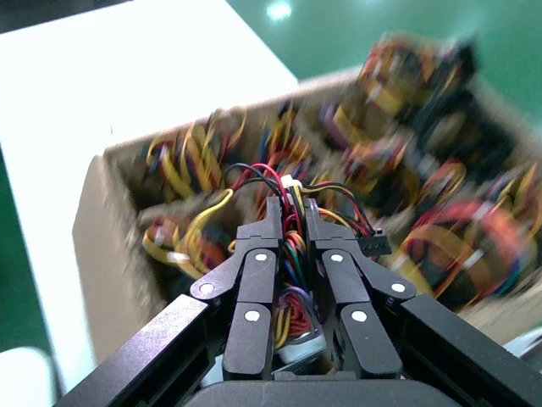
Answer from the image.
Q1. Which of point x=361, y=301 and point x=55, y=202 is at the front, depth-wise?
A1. Point x=361, y=301.

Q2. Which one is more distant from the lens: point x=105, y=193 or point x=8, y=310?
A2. Point x=8, y=310.

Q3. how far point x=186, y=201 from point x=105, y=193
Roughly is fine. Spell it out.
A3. Seven centimetres.

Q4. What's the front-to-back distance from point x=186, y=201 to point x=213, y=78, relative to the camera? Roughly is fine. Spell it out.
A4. Fifty centimetres.

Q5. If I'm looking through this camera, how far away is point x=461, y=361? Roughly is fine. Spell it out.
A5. Eight centimetres.

